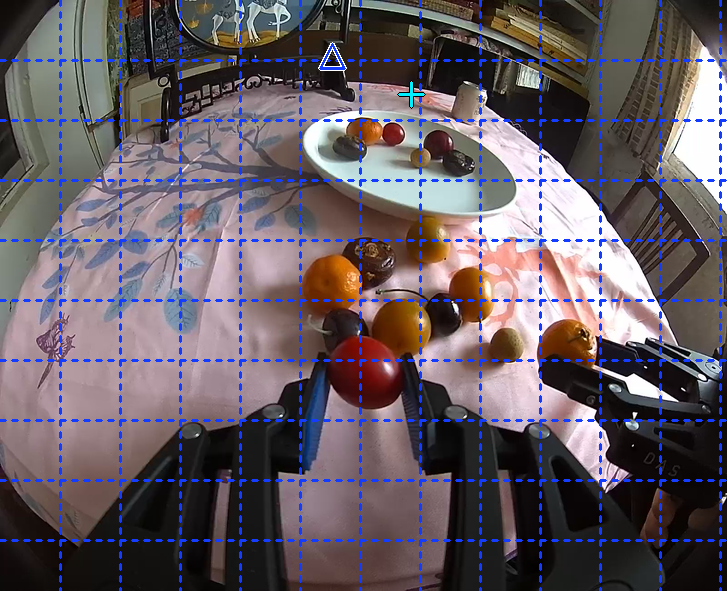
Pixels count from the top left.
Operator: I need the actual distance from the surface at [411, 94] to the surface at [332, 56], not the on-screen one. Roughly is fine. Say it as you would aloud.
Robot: twenty-three centimetres
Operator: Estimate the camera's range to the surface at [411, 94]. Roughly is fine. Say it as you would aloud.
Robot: fifty-eight centimetres
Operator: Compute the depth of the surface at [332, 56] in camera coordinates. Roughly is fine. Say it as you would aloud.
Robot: forty-four centimetres
